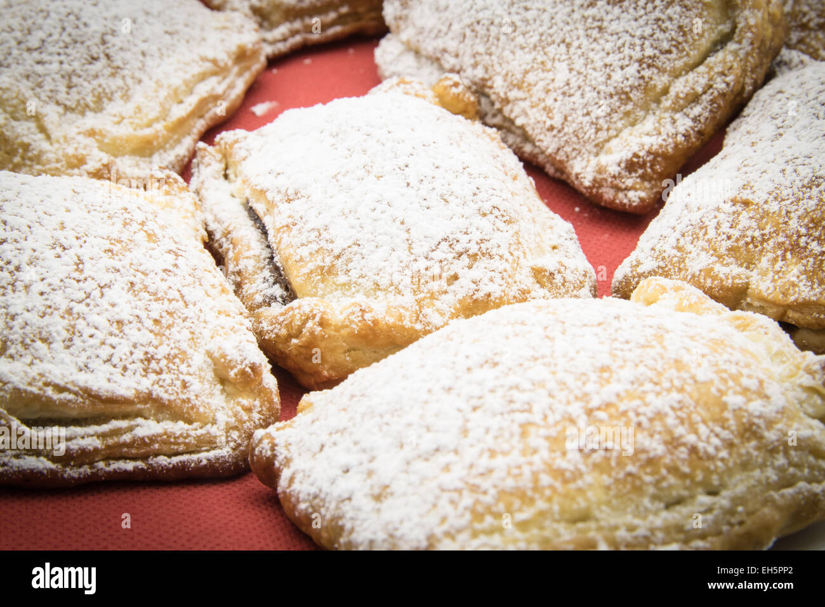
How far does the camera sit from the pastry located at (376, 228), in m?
approx. 0.219 metres
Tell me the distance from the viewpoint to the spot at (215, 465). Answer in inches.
approx. 8.0 inches
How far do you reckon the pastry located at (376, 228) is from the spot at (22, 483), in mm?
approx. 90 millimetres
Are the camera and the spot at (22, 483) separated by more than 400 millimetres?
no
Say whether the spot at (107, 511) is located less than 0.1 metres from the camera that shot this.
no
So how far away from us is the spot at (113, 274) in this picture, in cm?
approx. 20.4 centimetres
